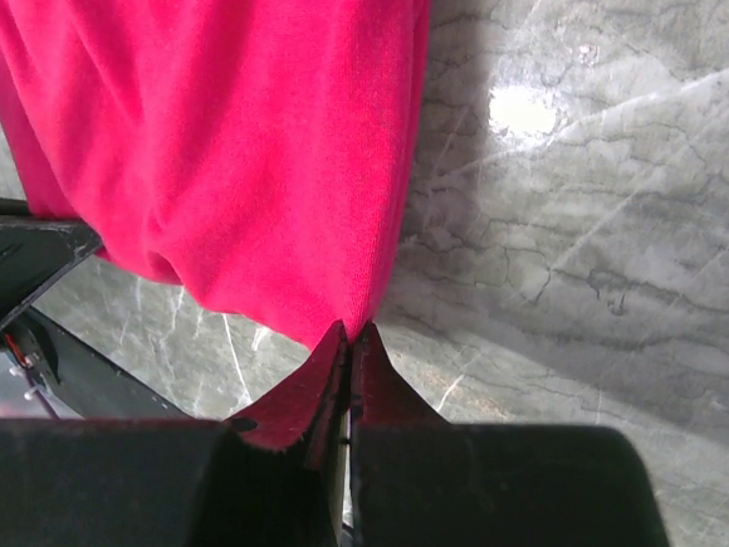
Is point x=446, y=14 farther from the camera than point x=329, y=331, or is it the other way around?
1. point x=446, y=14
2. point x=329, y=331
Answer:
2.
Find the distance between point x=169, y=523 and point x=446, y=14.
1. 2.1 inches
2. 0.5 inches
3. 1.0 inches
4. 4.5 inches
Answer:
4.
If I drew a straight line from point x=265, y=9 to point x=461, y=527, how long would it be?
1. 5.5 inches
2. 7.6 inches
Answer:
1.
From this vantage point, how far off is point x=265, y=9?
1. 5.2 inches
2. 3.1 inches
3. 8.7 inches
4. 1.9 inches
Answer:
1.
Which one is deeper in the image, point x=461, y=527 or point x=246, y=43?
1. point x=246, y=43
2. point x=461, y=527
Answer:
1.
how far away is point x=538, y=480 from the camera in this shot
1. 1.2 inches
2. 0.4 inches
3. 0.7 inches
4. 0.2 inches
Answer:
1.
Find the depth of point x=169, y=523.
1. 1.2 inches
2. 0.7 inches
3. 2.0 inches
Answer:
1.
